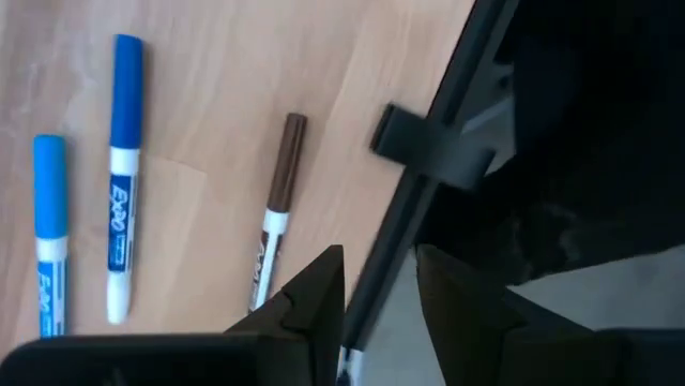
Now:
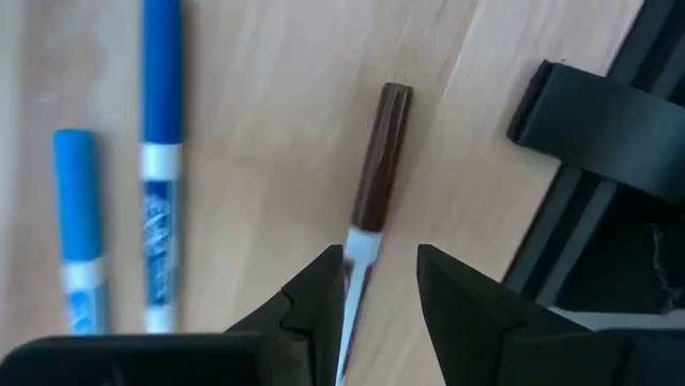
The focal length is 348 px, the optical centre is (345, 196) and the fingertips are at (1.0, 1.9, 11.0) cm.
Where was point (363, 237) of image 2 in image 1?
[276, 216]
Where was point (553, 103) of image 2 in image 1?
[395, 131]
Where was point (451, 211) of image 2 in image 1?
[336, 197]
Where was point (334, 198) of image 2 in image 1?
[254, 189]
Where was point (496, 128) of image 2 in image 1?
[363, 141]
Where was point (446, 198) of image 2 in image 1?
[333, 188]
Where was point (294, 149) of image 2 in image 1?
[225, 155]
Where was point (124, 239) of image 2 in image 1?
[86, 221]
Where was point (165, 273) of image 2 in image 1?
[123, 246]
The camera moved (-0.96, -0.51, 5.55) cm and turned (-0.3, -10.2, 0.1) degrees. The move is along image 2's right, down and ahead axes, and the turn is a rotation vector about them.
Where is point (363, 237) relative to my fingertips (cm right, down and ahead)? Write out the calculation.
In image 1: (276, 216)
Lens distortion: small
Without the rotation = (276, 216) rotated by (0.3, 10.2, -0.1) degrees = (339, 214)
Parallax in x = 339 − 363 = -24 px
Pixels from centre = 339 − 345 = -6 px
Depth = (focal length × move right − pixels from centre × move ahead) ÷ parallax = (348 × (-0.96) − (-6) × 5.55) ÷ (-24) = (-334.08 − (-33.3)) ÷ (-24) = -300.78 ÷ (-24) = 12.5 cm
Right of the camera = (x − centre x) × depth ÷ focal length = (363 − 345) × 12.5 ÷ 348 = 0.6 cm
Down from the camera = (y − centre y) × depth ÷ focal length = (237 − 196) × 12.5 ÷ 348 = 1.5 cm
From the fingertips = (right, down, depth) − fingertips = (0.6, 1.5, 12.5) − (1.0, 1.9, 11.0) = (-0.4, -0.4, 1.5) cm
Between the fingers? no
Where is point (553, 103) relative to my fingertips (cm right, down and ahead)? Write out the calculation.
In image 1: (395, 131)
Lens distortion: small
Without the rotation = (395, 131) rotated by (0.3, 10.2, -0.1) degrees = (461, 126)
Parallax in x = 461 − 553 = -92 px
Pixels from centre = 461 − 345 = 116 px
Depth = (focal length × move right − pixels from centre × move ahead) ÷ parallax = (348 × (-0.96) − 116 × 5.55) ÷ (-92) = (-334.08 − 643.8) ÷ (-92) = -977.88 ÷ (-92) = 10.6 cm
Right of the camera = (x − centre x) × depth ÷ focal length = (553 − 345) × 10.6 ÷ 348 = 6.3 cm
Down from the camera = (y − centre y) × depth ÷ focal length = (103 − 196) × 10.6 ÷ 348 = -2.8 cm
From the fingertips = (right, down, depth) − fingertips = (6.3, -2.8, 10.6) − (1.0, 1.9, 11.0) = (5.3, -4.7, -0.4) cm
Between the fingers? no
